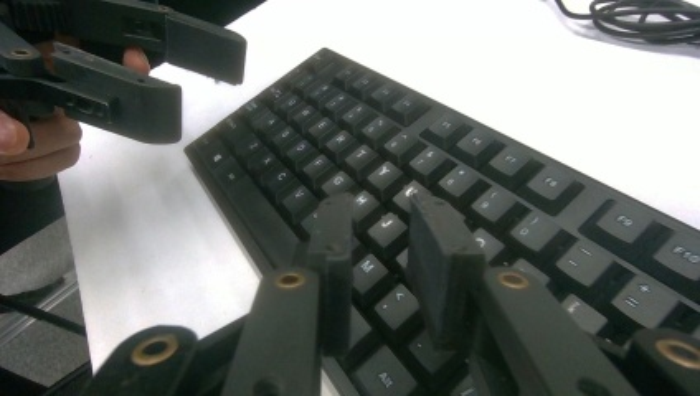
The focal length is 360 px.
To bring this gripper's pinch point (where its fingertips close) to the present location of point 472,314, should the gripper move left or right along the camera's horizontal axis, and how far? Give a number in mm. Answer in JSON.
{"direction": "right", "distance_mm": 17}

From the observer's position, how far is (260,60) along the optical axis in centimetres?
32.6

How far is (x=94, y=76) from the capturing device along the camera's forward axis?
0.118 meters

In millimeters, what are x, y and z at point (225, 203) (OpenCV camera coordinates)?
(-70, 3, 203)

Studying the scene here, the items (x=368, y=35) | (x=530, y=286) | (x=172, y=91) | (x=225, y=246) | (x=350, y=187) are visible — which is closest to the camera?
(x=530, y=286)

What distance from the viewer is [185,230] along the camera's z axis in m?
0.219

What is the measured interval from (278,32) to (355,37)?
0.093 m

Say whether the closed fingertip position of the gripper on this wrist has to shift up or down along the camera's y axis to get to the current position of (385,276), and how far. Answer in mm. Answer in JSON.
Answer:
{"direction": "down", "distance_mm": 24}

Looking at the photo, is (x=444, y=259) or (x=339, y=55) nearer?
(x=444, y=259)

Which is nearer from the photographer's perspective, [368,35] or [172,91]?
[172,91]

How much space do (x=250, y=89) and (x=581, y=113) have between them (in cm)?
23.8

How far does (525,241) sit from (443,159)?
2.10 inches

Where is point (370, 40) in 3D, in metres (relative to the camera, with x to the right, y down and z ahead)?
(0.017, -0.129, 0.293)

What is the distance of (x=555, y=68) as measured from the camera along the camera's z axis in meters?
0.215

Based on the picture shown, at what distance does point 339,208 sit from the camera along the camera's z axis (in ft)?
0.311

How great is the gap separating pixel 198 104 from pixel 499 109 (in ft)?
0.783

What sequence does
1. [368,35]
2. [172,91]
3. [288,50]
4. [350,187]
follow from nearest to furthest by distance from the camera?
[172,91]
[350,187]
[368,35]
[288,50]

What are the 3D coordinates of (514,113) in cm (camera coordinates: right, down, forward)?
(9.3, -4.8, 20.3)

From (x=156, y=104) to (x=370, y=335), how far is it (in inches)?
4.36

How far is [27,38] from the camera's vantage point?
0.538ft

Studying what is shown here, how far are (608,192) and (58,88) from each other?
0.655ft

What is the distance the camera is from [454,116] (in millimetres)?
185

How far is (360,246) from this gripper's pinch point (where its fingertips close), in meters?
0.044

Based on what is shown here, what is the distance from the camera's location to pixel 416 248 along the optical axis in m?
0.095

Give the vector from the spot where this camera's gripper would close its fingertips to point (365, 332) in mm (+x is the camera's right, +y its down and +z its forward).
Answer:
(-3, 43, 19)

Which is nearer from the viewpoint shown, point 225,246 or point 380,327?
point 380,327

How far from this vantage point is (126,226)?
0.775 feet
